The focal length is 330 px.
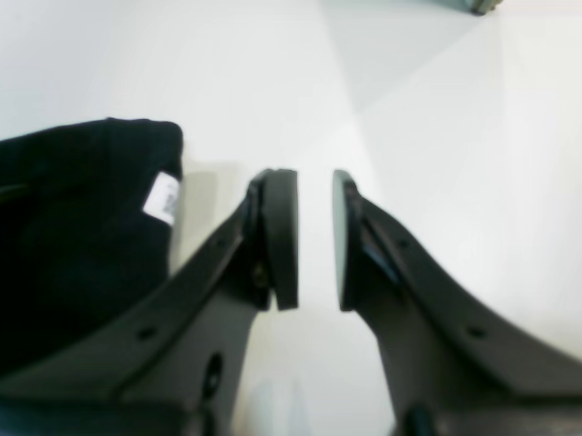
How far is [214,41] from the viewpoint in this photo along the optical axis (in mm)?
287

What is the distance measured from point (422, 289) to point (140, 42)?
1.049 feet

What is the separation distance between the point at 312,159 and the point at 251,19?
15.5 centimetres

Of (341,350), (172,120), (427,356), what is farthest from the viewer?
(172,120)

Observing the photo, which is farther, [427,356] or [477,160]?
[477,160]

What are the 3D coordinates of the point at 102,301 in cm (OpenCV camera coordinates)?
(-10.6, 4.7, 19.5)

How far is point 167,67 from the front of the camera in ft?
0.916

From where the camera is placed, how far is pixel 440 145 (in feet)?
0.764

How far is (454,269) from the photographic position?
20.0 cm

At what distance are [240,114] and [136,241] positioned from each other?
11.9 centimetres

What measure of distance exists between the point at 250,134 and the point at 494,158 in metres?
0.177

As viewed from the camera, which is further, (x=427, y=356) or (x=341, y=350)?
(x=341, y=350)

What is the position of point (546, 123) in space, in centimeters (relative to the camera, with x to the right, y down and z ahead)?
(19.1, -7.0, 23.4)

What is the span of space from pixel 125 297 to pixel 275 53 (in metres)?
0.216

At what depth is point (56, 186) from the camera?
216 mm

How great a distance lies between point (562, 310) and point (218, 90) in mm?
280

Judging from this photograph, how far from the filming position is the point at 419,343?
0.063m

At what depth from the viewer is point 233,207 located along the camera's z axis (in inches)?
8.93

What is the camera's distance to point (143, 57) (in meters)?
0.285

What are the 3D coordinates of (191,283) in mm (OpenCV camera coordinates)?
(-21, 14, 73)

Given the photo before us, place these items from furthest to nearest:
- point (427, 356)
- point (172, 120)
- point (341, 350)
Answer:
point (172, 120) > point (341, 350) > point (427, 356)

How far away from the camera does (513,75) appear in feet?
0.830

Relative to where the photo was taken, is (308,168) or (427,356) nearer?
(427,356)
